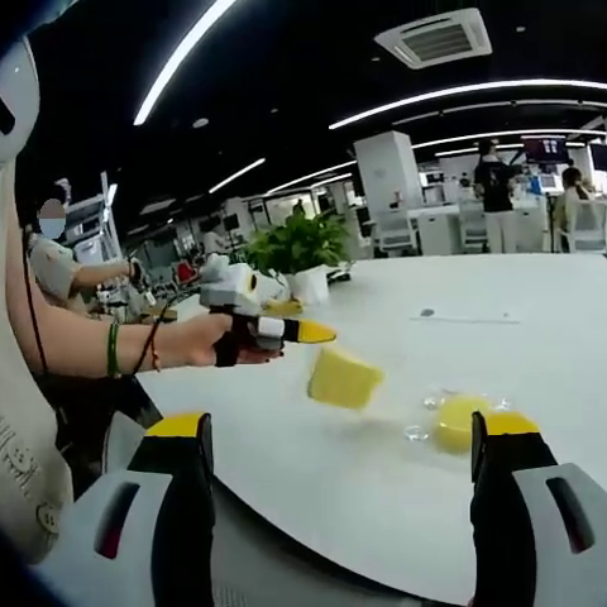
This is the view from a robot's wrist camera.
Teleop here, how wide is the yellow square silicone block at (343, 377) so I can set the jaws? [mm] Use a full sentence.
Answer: The yellow square silicone block at (343, 377) is approximately 87 mm in width.
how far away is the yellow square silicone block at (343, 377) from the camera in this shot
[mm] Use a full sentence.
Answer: The camera is separated from the yellow square silicone block at (343, 377) by 334 mm.
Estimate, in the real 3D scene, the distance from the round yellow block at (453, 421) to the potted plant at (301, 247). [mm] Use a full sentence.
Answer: The potted plant at (301, 247) lies at a distance from the round yellow block at (453, 421) of about 703 mm.
